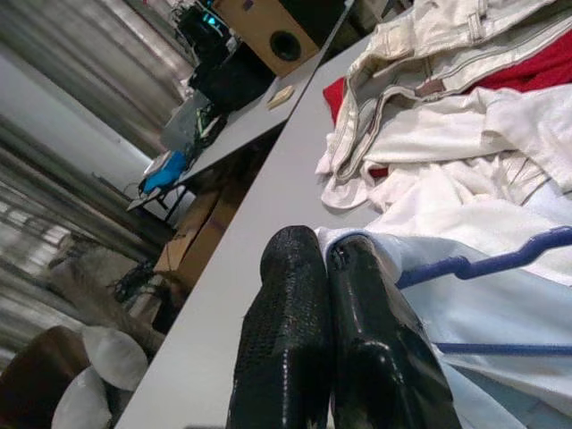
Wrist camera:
* **sensor-to-surface at (x=533, y=209) distance:** 313 mm
* **real distance the surface at (x=358, y=92) to the surface at (x=377, y=199):** 168 mm
* **3D dist the surface at (x=95, y=364) to the surface at (x=383, y=226):** 1197 mm
* **the surface at (x=358, y=92) or the surface at (x=95, y=364) farther away:** The surface at (x=95, y=364)
